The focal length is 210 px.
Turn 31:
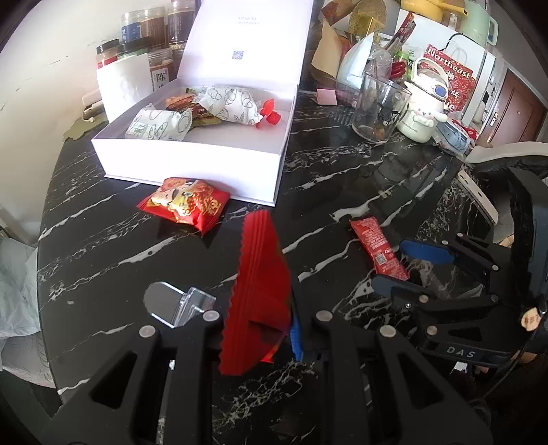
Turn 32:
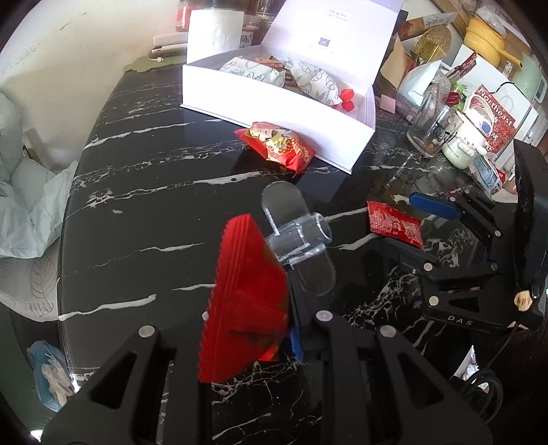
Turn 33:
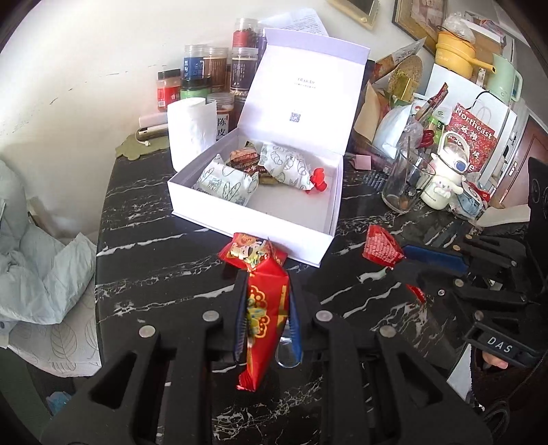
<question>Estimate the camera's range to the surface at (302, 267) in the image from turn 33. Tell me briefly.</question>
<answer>I'd estimate 10.3 in.</answer>
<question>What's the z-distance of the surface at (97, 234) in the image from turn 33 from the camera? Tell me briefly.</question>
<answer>Estimated at 22.7 in.</answer>
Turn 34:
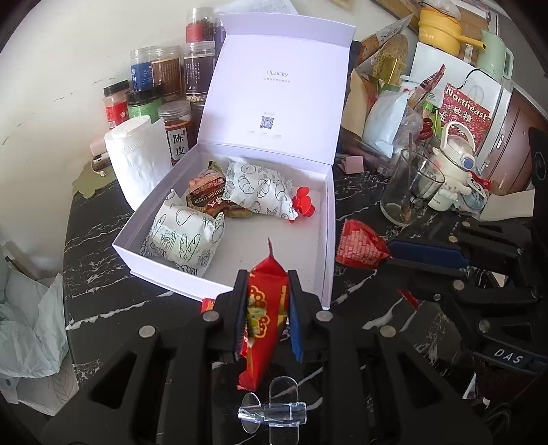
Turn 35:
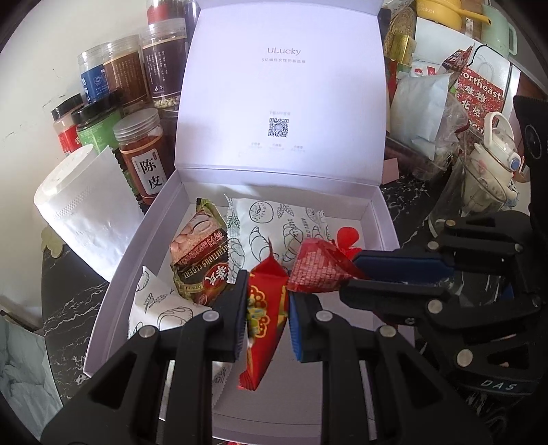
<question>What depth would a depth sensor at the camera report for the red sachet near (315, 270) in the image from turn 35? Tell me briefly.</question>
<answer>About 3.9 in from the camera.</answer>
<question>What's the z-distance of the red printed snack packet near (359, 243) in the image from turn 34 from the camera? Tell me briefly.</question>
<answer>It's roughly 4.2 in from the lens.</answer>
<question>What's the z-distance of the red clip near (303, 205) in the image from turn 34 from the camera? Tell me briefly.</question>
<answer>About 10.9 in from the camera.</answer>
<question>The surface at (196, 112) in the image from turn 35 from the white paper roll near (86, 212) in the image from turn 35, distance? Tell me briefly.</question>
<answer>Close to 5.8 in.</answer>
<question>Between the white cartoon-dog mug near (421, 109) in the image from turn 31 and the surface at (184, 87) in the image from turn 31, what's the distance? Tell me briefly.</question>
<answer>Estimated: 17.9 in.</answer>
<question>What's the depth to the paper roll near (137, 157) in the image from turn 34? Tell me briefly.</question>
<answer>The depth is 8.8 in.</answer>
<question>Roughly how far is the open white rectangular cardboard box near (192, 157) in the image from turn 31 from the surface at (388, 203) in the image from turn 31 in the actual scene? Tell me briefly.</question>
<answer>Roughly 8.8 in.</answer>
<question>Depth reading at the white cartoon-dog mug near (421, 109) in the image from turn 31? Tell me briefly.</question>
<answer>Looks like 11.1 in.</answer>
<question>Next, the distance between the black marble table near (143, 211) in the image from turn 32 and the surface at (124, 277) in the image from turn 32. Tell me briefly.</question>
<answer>My estimate is 2.1 in.</answer>
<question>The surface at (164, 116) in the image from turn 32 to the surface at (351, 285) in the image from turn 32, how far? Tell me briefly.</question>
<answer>Straight line: 10.5 in.</answer>
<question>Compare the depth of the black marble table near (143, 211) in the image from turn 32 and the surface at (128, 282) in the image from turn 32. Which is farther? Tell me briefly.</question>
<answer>The black marble table near (143, 211) in the image from turn 32, it's more distant.</answer>
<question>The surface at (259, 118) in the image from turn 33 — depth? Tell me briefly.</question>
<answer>15.5 in, roughly.</answer>
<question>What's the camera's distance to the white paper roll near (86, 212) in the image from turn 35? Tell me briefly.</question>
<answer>The white paper roll near (86, 212) in the image from turn 35 sits about 4.6 in away.</answer>
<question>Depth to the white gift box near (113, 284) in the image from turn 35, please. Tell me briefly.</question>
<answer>The depth is 4.9 in.</answer>
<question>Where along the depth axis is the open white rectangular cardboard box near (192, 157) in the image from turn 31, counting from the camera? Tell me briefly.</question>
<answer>Depth: 6.8 in.</answer>
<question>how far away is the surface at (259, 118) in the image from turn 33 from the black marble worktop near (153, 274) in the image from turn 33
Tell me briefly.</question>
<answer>roughly 13.4 in</answer>
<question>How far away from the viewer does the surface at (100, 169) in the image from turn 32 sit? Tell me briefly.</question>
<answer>About 6.1 in from the camera.</answer>
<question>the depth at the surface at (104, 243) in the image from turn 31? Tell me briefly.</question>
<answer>Close to 6.3 in.</answer>
